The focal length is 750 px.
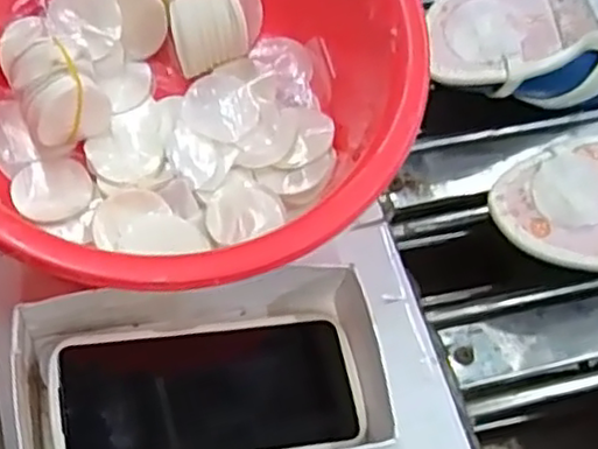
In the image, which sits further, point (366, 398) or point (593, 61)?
point (593, 61)

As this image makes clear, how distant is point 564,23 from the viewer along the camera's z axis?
0.547m

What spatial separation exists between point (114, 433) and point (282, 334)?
0.111 m

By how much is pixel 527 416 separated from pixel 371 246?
0.356 metres

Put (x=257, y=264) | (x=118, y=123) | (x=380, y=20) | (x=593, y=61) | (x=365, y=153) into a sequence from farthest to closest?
(x=593, y=61)
(x=118, y=123)
(x=380, y=20)
(x=365, y=153)
(x=257, y=264)

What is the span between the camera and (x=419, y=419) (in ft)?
1.438

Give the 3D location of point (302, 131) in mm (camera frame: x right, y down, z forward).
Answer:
(1, -59, 493)

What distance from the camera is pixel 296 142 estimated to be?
487 millimetres

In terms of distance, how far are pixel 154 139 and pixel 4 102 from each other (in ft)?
0.344

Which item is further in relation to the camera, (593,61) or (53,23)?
(593,61)

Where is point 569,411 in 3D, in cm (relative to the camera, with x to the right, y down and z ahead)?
(25.8, 18.1, 75.3)

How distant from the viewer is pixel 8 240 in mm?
339

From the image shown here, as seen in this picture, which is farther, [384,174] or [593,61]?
[593,61]

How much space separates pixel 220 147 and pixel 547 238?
0.207 metres

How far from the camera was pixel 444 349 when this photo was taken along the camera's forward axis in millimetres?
494

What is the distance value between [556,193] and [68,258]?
0.303m

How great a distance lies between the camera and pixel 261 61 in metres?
0.519

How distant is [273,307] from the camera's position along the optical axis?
448mm

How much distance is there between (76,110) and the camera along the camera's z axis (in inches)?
17.53

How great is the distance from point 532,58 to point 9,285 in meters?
0.365

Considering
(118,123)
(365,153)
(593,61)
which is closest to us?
(365,153)

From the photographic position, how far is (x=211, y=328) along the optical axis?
1.382 feet

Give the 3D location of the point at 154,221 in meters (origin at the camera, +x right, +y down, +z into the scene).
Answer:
(-0.087, -0.002, 0.449)
